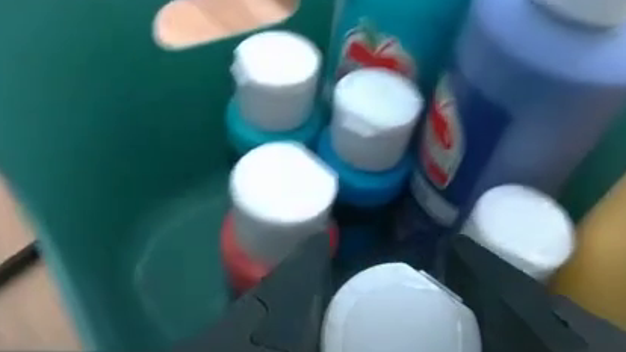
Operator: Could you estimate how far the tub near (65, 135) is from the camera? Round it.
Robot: ~0.16 metres
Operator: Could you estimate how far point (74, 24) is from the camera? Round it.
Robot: ~0.16 metres
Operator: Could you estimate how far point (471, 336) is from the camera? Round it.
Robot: ~0.08 metres
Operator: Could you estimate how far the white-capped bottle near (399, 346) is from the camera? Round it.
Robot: ~0.08 metres
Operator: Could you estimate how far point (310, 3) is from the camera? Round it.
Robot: ~0.21 metres
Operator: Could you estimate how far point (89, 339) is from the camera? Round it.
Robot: ~0.12 metres
